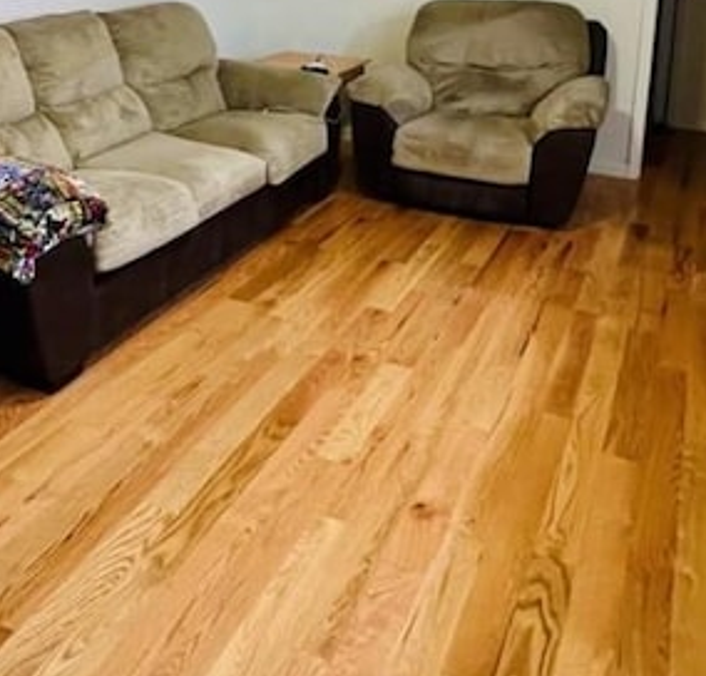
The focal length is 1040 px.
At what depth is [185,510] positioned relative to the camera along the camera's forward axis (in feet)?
8.42

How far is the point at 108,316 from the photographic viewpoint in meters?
3.43

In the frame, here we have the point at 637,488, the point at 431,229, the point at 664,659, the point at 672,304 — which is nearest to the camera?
the point at 664,659

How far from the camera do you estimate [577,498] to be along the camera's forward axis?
106 inches

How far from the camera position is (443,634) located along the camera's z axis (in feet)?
7.09

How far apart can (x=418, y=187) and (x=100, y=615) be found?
10.9ft

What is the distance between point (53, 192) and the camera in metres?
3.08

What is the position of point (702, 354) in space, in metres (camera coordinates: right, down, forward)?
(1.18, 0.06, 3.60)

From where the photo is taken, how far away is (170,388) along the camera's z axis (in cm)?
323

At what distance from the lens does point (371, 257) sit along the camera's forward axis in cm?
449

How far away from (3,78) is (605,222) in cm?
282

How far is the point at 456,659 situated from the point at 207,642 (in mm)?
511

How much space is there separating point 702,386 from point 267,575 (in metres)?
1.70

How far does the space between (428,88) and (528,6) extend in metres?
0.64

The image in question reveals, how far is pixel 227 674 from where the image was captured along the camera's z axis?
2014mm

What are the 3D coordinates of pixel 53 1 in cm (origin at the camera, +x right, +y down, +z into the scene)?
(-130, -145, 452)

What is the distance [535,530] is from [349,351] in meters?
1.19

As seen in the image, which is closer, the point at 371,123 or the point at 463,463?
the point at 463,463

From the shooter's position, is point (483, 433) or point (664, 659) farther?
point (483, 433)

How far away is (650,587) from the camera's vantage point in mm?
2335

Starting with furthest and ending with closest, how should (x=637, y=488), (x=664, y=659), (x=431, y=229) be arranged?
(x=431, y=229)
(x=637, y=488)
(x=664, y=659)

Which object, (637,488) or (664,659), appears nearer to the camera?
(664,659)

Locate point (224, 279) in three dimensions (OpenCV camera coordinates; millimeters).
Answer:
(-518, -231, 4179)
